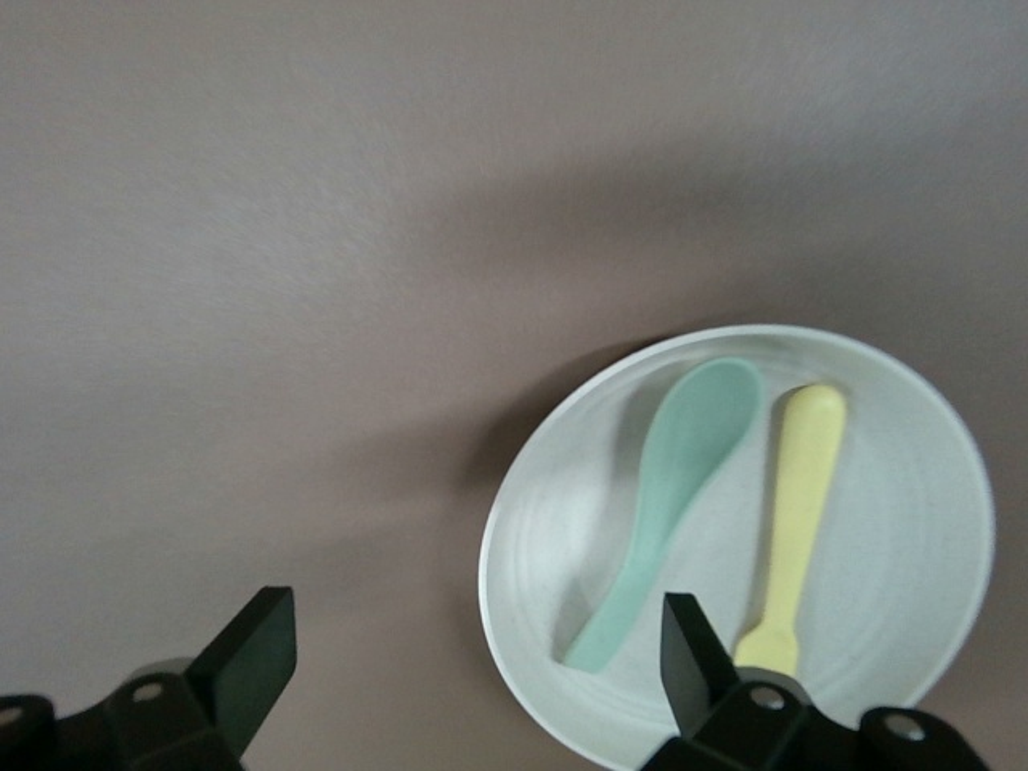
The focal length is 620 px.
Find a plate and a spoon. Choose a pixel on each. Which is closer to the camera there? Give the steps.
Plate: at (897, 579), depth ≈ 26.5 cm
Spoon: at (709, 410), depth ≈ 23.4 cm
Compare the depths: 23.4 < 26.5
Closer: spoon
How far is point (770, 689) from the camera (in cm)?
10.7
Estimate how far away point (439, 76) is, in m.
0.215
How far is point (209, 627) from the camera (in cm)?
26.3
